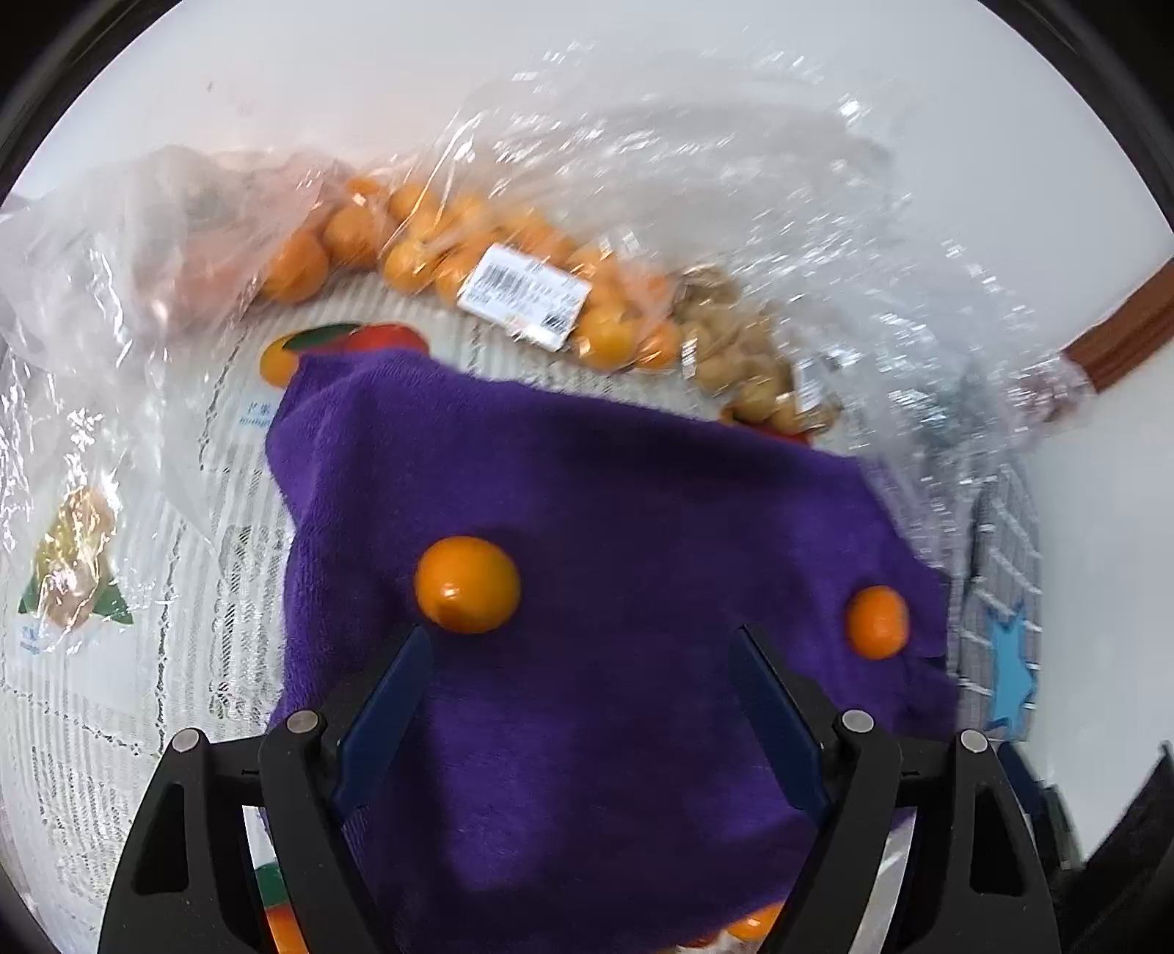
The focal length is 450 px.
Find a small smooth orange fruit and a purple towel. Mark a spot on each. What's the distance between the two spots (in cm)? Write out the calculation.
Small smooth orange fruit: at (467, 581), depth ≈ 13.4 cm
Purple towel: at (580, 793), depth ≈ 14.4 cm
Gap in the image plane ≈ 9.0 cm
Depth gap = 14.4 − 13.4 = 1.0 cm
Distance = √(gap in the image plane² + depth gap²) = √(9.0² + 1.0²) = 9.1 cm
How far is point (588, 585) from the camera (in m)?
0.178
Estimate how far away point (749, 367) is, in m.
0.232
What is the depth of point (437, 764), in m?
0.132
